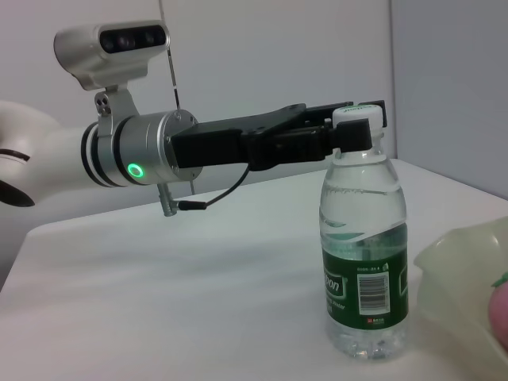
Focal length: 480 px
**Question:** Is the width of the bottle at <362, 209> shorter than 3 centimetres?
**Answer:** no

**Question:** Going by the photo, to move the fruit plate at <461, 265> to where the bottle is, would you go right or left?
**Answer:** left

